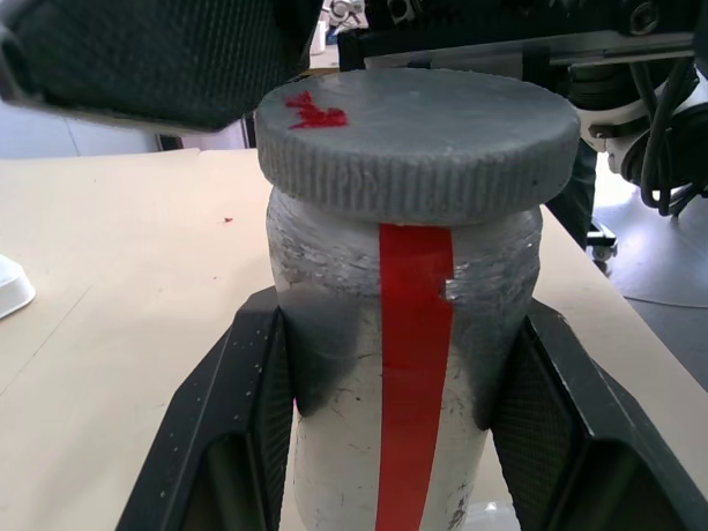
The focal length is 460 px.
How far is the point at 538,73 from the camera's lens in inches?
3.62

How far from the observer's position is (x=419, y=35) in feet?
0.310

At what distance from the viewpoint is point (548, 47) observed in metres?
0.089

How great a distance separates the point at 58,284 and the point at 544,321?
15.96 inches

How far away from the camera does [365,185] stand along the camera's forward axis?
0.181ft

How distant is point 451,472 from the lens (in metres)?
0.082

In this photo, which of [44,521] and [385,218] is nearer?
[385,218]

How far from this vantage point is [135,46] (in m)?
0.064

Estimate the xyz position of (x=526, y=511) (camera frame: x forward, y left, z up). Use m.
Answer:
(0.071, -0.027, -0.039)

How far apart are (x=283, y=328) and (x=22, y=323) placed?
34.1 cm

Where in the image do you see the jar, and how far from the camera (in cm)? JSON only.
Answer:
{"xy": [403, 369], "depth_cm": 6.7}

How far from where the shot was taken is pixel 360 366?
0.068 metres

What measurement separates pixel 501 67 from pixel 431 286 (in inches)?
2.28

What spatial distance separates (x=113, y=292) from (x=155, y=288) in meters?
0.033

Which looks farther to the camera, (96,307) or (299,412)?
(96,307)

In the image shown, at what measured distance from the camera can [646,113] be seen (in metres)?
0.259

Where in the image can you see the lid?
(418, 146)

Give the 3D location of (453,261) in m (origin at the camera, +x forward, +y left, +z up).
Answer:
(0.061, -0.013, 0.001)

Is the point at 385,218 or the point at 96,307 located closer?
the point at 385,218
